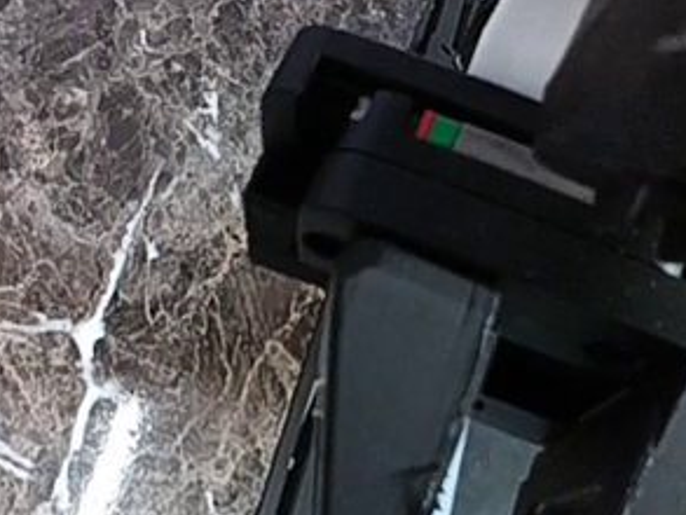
What's the camera's distance to point column 450, row 111?
A. 2.7 inches
B. 1.8 inches
C. 4.2 inches
D. 1.2 inches

C

Estimate the distance from the camera to point column 551, row 207.
A. 4.0 inches
B. 0.7 inches
C. 1.2 inches
D. 2.2 inches

A

closer one? point column 305, row 106 / point column 43, row 352
A. point column 305, row 106
B. point column 43, row 352

A

Point column 223, row 1 — depth?
A. 5.2 inches
B. 19.0 inches
C. 9.9 inches
D. 2.7 inches

B

Depth estimate for point column 343, row 431, please.
A. 3.8 inches
B. 6.9 inches
C. 12.6 inches

A

From this vantage point, how far off is point column 29, row 232?
A. 13.5 inches
B. 7.8 inches

A

